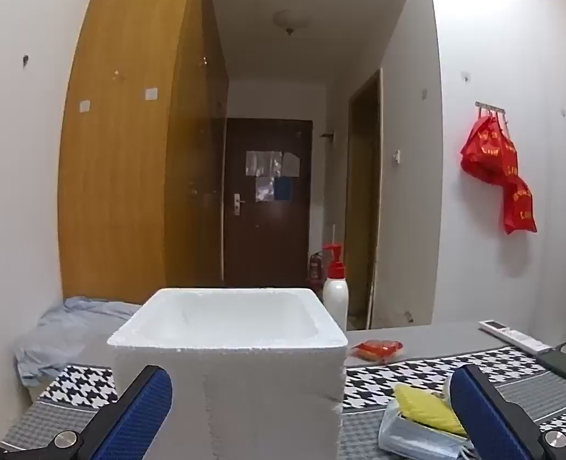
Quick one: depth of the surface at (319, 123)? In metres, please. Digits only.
4.02

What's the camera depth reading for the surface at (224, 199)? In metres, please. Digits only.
3.98

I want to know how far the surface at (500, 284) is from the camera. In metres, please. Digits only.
1.50

